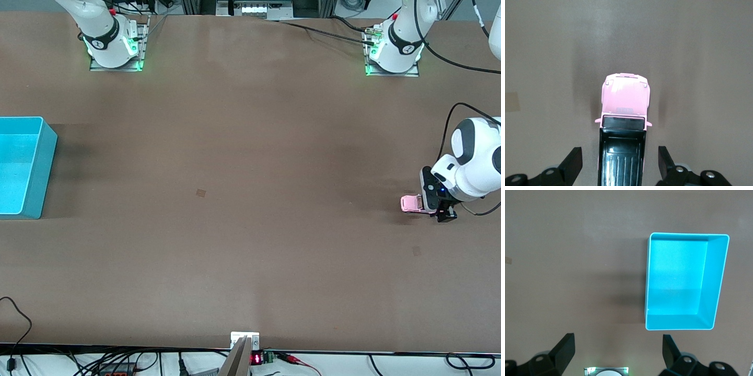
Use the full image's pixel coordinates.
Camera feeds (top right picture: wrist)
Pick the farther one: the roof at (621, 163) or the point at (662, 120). point at (662, 120)
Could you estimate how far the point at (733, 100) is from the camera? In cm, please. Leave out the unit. 18.6
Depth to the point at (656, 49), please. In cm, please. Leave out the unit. 17.7
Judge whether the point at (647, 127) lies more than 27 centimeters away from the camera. No
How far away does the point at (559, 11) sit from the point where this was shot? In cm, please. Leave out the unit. 16.9
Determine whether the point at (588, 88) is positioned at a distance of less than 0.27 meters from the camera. Yes
